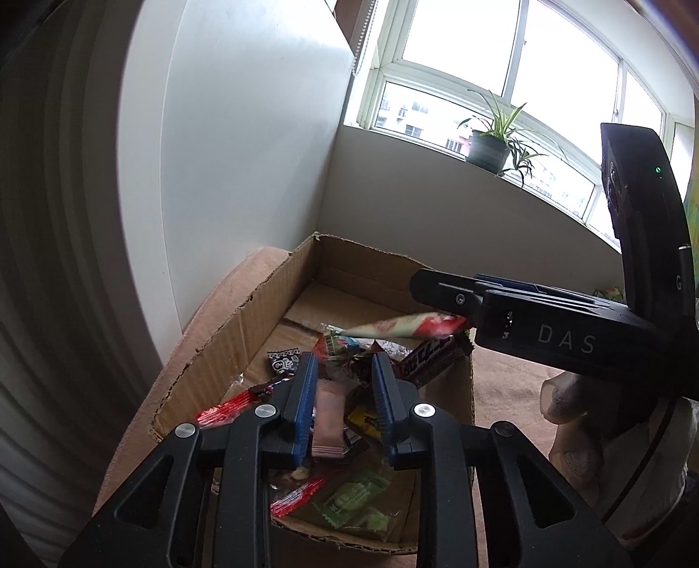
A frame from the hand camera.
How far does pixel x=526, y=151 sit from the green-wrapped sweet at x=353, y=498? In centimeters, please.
80.2 centimeters

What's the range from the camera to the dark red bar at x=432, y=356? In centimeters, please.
20.2 centimeters

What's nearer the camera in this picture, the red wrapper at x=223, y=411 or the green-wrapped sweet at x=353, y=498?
the green-wrapped sweet

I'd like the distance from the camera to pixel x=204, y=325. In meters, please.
0.215 meters

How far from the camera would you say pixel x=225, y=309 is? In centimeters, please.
24.0 centimeters

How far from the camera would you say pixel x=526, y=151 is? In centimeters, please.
52.9 centimeters

